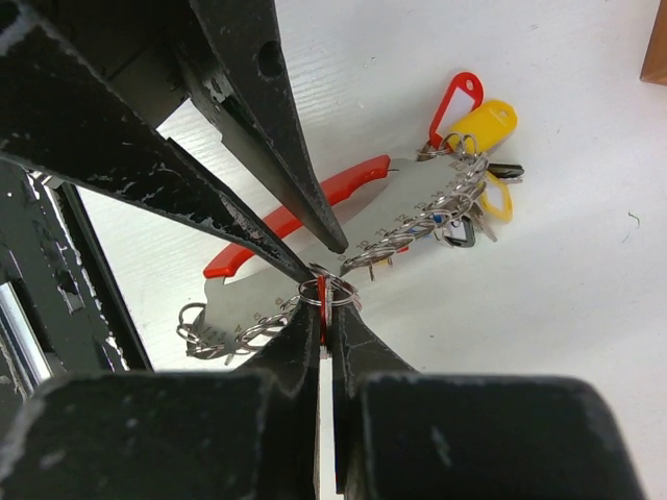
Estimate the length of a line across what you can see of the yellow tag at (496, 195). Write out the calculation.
Real span ~ 2.3 cm
Opposite edges: (496, 177), (496, 217)
Span in pixels = 217 - 177 = 40 px
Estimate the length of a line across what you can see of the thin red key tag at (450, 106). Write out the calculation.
Real span ~ 3.8 cm
Opposite edges: (429, 128), (478, 79)
Span in pixels = sqrt((478 - 429)**2 + (128 - 79)**2) = 69 px
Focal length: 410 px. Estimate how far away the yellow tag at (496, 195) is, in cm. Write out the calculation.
Depth = focal length * real span / span in pixels = 410 * 2.3 / 40 = 23.6 cm
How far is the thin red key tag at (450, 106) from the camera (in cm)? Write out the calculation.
Depth = focal length * real span / span in pixels = 410 * 3.8 / 69 = 22.6 cm
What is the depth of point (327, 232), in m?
0.139
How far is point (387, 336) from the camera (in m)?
0.247
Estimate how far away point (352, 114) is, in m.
0.231
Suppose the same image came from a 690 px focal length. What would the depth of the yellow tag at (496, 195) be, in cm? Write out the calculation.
Depth = focal length * real span / span in pixels = 690 * 2.3 / 40 = 39.7 cm
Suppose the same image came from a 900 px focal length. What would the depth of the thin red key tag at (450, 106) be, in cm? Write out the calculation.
Depth = focal length * real span / span in pixels = 900 * 3.8 / 69 = 49.6 cm
